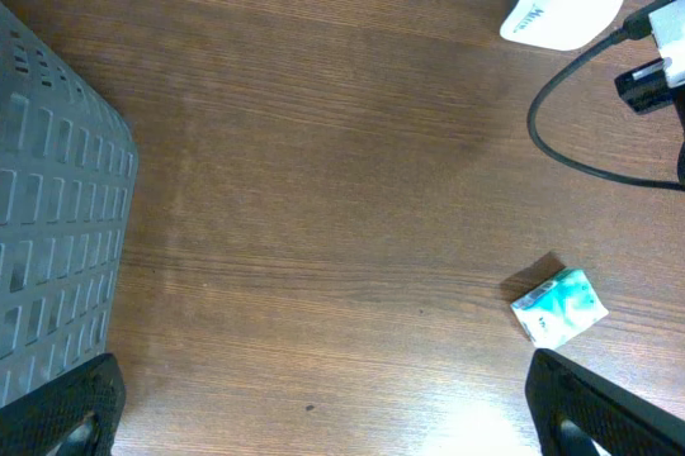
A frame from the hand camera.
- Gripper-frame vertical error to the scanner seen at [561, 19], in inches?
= up 3.2
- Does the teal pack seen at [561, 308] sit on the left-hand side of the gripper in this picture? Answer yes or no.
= no
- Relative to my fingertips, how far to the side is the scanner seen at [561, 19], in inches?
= right 8.4
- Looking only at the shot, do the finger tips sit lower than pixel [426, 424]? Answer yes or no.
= no
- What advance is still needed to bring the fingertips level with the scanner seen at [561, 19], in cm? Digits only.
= 35.5
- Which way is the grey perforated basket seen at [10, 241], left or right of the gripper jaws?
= left
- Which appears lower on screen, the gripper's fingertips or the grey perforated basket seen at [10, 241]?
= the gripper's fingertips
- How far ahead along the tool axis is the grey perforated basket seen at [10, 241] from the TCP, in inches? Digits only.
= 4.5
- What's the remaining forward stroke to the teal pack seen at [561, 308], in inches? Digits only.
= 10.0
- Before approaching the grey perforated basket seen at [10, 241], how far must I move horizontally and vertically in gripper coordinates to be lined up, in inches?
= left 6.4 and down 1.0
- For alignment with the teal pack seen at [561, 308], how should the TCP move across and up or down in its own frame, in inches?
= right 8.9 and down 6.8
